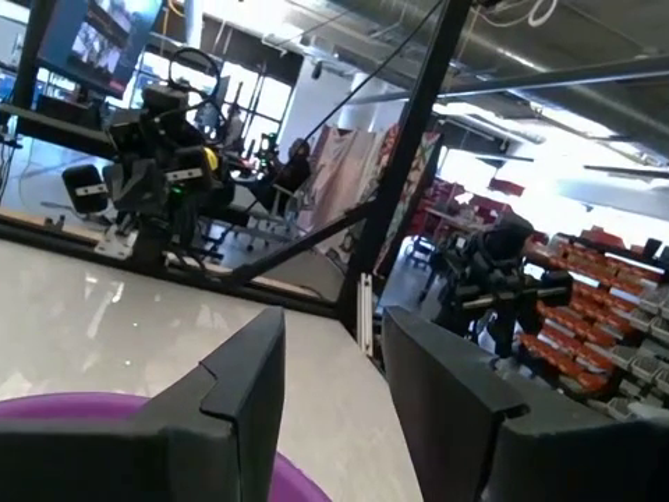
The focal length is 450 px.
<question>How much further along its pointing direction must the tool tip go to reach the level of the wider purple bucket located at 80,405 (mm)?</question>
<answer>Approx. 33 mm.</answer>
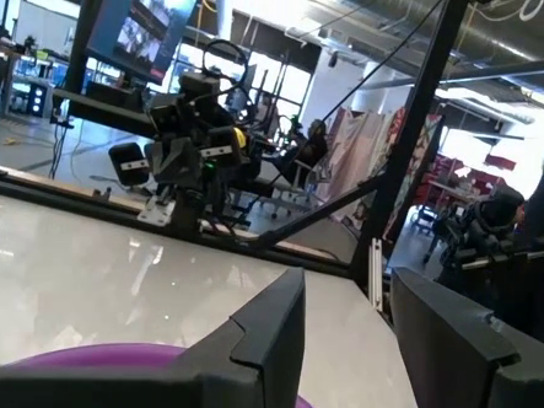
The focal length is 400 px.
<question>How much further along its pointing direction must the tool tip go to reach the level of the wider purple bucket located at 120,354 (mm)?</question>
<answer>Approx. 32 mm.</answer>
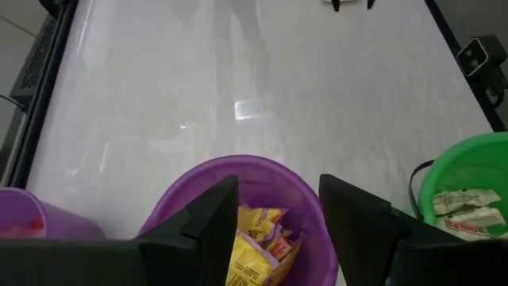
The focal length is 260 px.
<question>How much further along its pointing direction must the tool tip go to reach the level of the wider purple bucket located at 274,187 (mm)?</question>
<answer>Approx. 140 mm.</answer>
